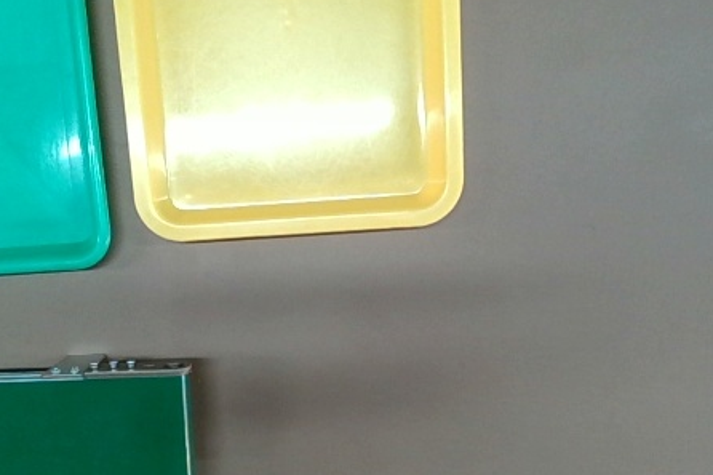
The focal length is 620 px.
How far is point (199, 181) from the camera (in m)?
0.520
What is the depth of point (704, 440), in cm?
55.9
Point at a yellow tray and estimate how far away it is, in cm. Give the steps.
Pixel: (290, 47)
Endpoints: (123, 78), (459, 70)
Apparent size = √((459 - 123)² + (78 - 70)²) = 336 px
Physical size ≈ 26.3 cm
Depth = focal length × physical size / apparent size = 620 × 26.3 / 336 = 48.5 cm
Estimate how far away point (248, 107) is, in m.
0.511
